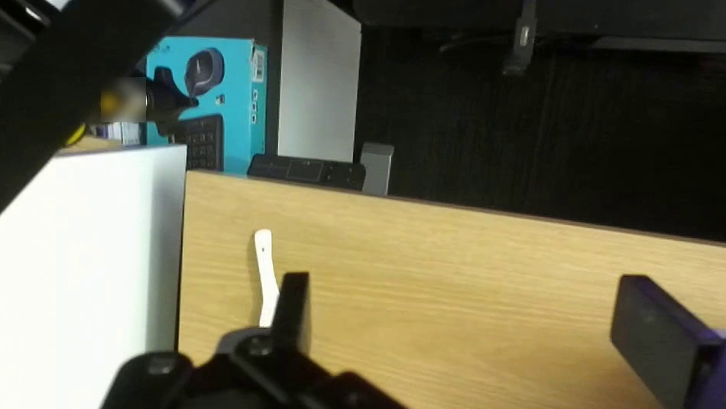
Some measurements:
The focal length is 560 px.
<question>What is the direct line distance between the white spoon located at (x=266, y=261) and point (x=425, y=175)? Roughly is fine. Spell it out.</question>
<answer>Eighty centimetres.</answer>
<question>distance from camera to the white spoon located at (x=266, y=261)? Roughly is fine. Spell it out.</question>
<answer>Fifty-nine centimetres.</answer>
<question>Distance between point (x=587, y=326) and point (x=107, y=353) please
Roughly is fine. Spell it out.</question>
<answer>Fifty-three centimetres.</answer>
